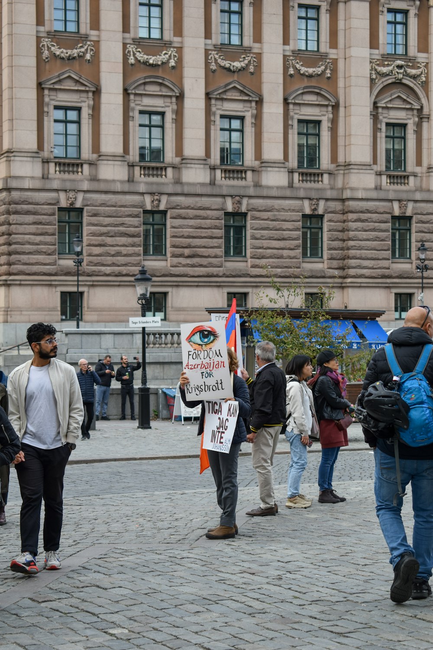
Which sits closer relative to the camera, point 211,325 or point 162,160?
point 211,325

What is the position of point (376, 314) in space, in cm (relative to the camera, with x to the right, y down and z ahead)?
(484, -31, 3138)

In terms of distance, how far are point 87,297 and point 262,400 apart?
29256 mm

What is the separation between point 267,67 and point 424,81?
7.65 metres

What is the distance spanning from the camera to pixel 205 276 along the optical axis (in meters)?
42.6

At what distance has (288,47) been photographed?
44344 mm

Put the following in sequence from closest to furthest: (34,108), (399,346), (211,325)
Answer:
1. (399,346)
2. (211,325)
3. (34,108)

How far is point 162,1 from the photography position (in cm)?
4281

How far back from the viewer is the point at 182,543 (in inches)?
402

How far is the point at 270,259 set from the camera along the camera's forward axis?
43.7 m

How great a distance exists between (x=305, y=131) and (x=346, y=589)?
38.2 metres

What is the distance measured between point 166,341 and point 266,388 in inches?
834

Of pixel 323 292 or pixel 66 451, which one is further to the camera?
pixel 323 292

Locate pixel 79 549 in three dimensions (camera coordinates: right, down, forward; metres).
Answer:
(-1.30, 2.14, 9.90)

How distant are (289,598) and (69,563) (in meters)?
2.34

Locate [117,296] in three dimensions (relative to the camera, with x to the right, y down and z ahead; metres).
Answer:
(-3.89, -1.14, 41.06)

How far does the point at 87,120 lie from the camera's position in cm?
4128

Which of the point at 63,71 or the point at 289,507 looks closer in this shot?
the point at 289,507

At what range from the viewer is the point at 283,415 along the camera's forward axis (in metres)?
12.1

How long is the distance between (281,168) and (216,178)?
288 centimetres

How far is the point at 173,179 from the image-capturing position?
42.6m

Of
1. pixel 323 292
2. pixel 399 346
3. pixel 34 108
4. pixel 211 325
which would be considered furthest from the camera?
pixel 34 108

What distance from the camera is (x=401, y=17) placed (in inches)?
1825
